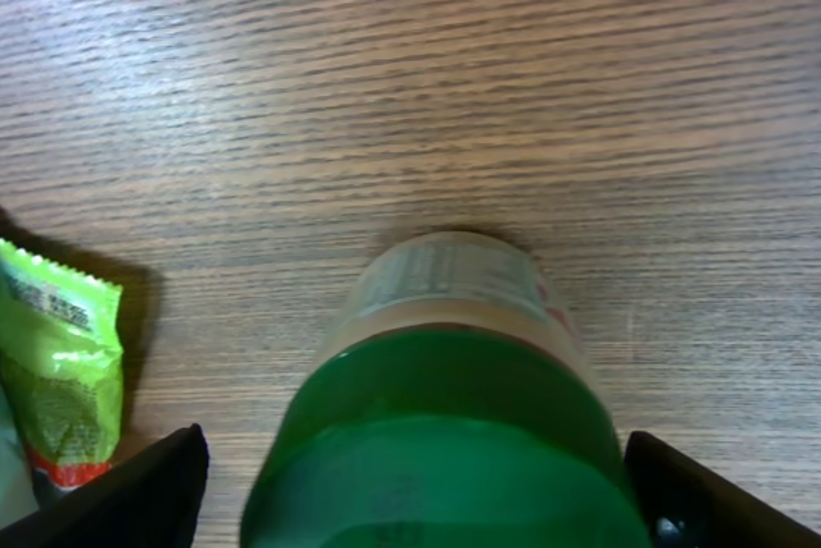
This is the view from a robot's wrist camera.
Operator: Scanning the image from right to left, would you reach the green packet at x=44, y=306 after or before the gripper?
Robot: after
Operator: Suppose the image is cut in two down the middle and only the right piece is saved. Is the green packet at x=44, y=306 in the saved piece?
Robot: no
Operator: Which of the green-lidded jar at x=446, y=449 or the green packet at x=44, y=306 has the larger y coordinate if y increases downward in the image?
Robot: the green-lidded jar
